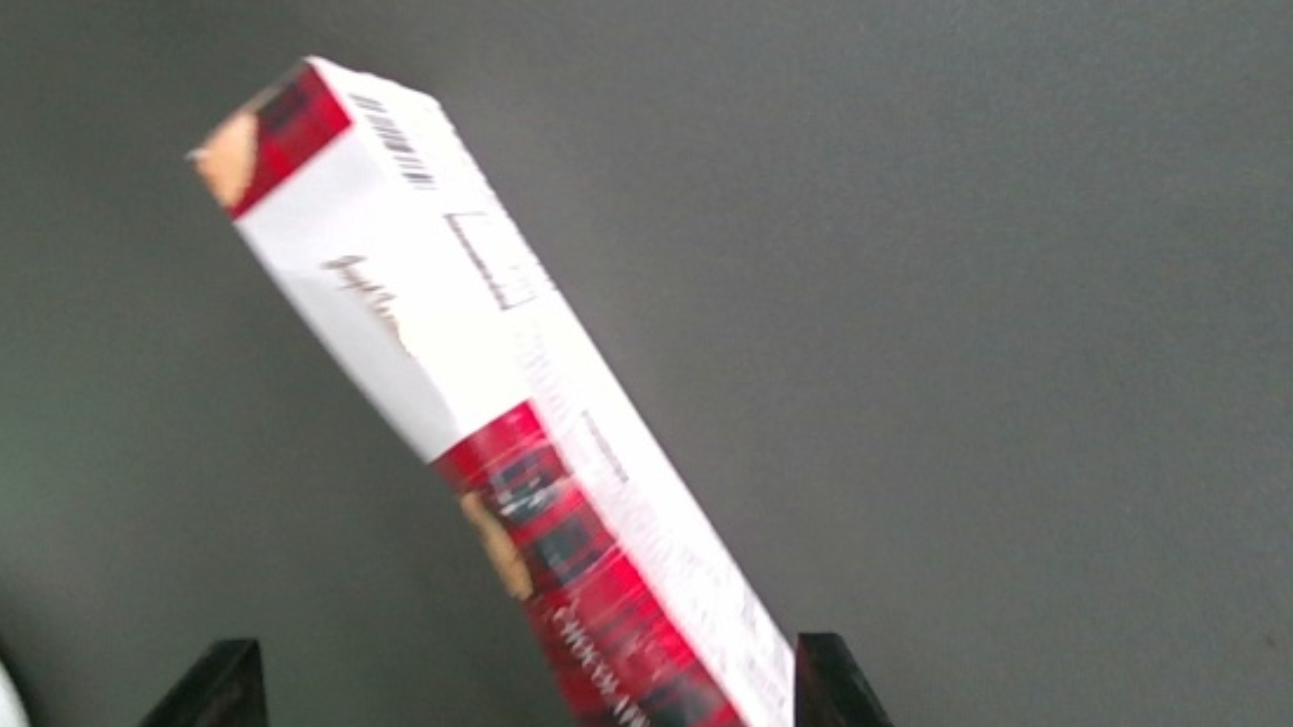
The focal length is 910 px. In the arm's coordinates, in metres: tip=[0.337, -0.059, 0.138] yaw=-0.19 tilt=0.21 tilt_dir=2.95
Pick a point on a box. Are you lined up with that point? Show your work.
Box: at (515, 503)
Going straight down, the gripper lands at: (568, 556)
Gap right in the image ≈ -0.011 m
Gap up in the image ≈ 0.012 m
Image right, in the arm's axes = (cos(yaw), sin(yaw)) = (cos(-0.19), sin(-0.19)) = (0.982, -0.189)
Image up, in the arm's axes = (-sin(yaw), cos(yaw)) = (0.189, 0.982)
Move = gap right × image right + gap up × image up = -0.011 × (0.982, -0.189) + 0.012 × (0.189, 0.982) = (-0.009, 0.014) m
Target = tip + move = (0.337, -0.059) + (-0.009, 0.014) = (0.328, -0.045) m
Distance to move = √((-0.009)² + 0.014²) = 0.017 m
Lined up (within 0.02 m)? 0.017 < 0.02, so yes
